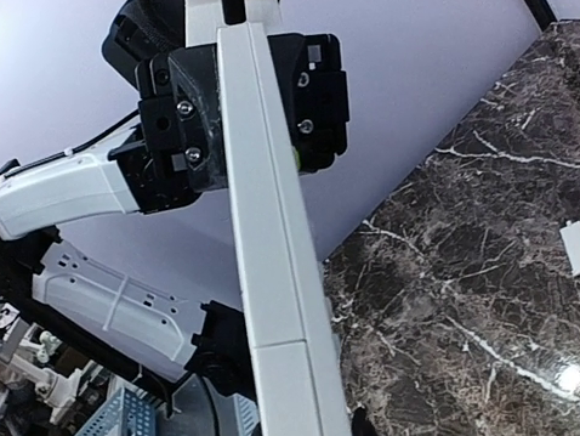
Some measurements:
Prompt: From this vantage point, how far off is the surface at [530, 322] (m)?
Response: Approximately 0.32m.

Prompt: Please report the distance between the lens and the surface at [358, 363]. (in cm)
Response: It's 45cm away.

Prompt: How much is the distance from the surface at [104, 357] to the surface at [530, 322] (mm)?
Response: My estimate is 659mm.

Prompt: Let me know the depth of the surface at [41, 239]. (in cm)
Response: 40cm from the camera.

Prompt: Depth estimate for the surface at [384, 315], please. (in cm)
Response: It's 47cm away.

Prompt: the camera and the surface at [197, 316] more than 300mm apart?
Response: yes

